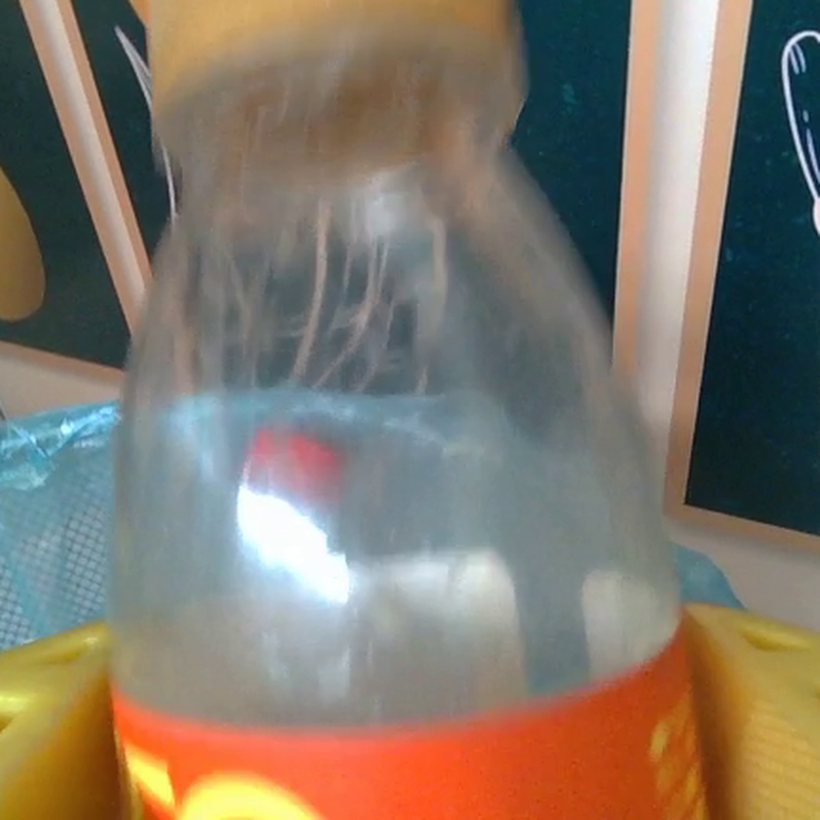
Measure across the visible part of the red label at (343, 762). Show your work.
Real size ≈ 5.0 cm
Edge pixels: (132, 783), (693, 728)
Apparent size = √((693 − 132)² + (783 − 728)²) = 564 px
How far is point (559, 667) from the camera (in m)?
0.061
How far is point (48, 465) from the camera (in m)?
0.228
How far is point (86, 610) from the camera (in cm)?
25.1
